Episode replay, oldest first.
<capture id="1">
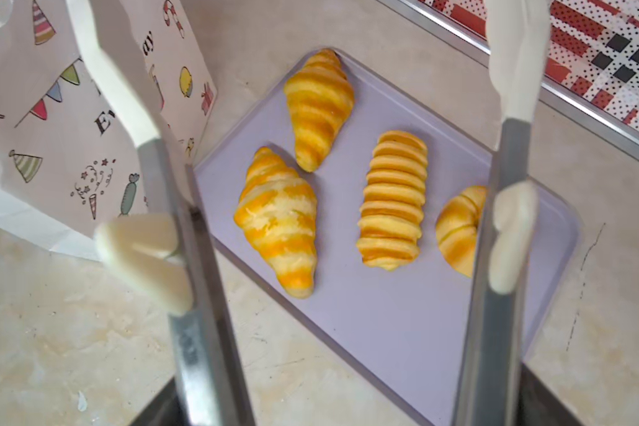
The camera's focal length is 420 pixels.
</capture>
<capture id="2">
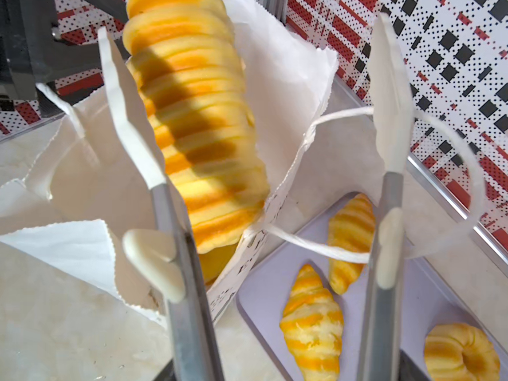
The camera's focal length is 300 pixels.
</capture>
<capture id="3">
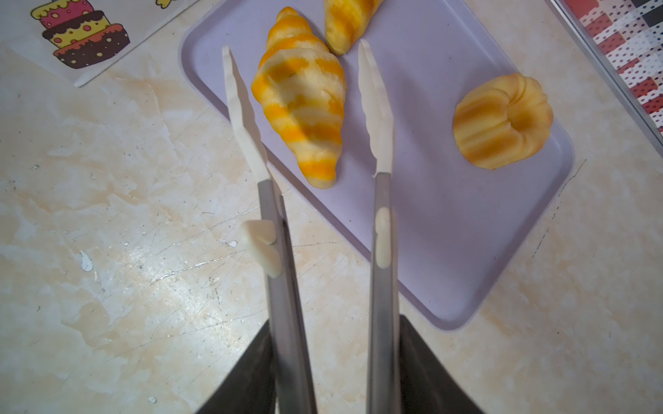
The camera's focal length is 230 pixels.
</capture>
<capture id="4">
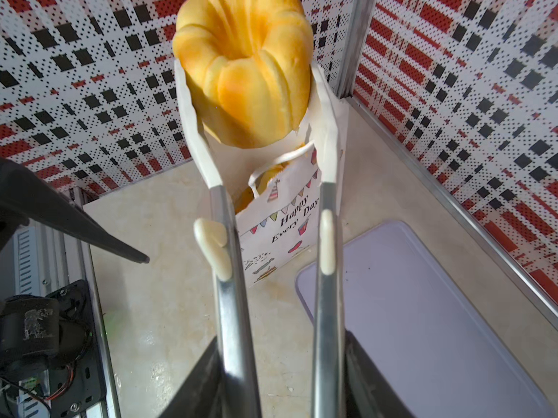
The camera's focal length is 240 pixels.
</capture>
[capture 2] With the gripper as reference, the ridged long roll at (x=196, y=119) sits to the left.
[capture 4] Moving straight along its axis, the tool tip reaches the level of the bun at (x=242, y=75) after 0.08 m.
